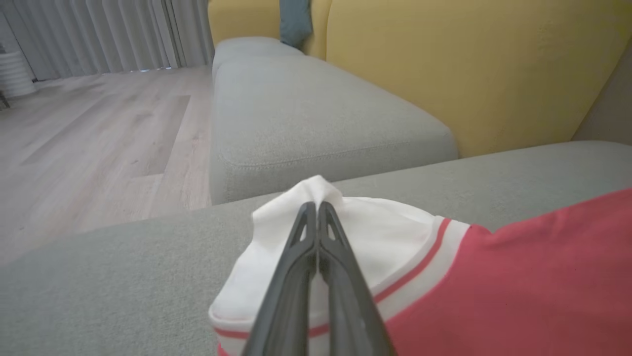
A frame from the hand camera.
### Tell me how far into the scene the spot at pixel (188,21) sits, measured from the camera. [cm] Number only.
272.4

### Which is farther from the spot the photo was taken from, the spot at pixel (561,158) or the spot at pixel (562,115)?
spot at pixel (562,115)

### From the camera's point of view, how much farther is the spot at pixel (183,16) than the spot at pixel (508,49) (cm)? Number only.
222.3

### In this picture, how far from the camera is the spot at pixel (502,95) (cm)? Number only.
49.3

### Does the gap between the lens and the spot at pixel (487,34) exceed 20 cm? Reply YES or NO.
YES

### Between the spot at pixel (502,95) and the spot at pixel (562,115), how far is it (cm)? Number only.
16.5

